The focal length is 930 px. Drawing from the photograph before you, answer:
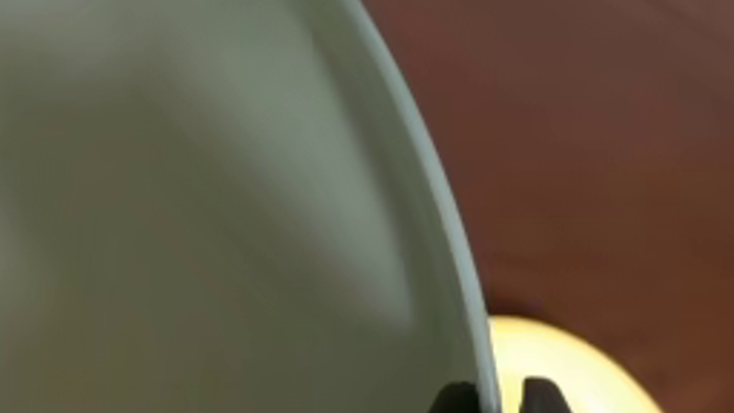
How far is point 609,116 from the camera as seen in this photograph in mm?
478

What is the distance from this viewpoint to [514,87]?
0.449 metres

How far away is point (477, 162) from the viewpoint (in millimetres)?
415

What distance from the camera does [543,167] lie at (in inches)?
17.19

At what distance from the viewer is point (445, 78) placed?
1.395 ft

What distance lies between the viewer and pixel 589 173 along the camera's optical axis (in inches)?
17.81

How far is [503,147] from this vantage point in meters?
0.428

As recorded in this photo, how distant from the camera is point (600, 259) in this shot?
43.3 cm

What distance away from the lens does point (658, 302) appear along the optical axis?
0.444 meters

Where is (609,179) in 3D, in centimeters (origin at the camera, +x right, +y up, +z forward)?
(12.3, 1.4, 45.8)

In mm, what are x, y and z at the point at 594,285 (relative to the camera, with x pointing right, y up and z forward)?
(106, -36, 426)

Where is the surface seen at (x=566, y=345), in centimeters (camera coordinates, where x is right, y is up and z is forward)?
(8.0, -5.5, 36.8)
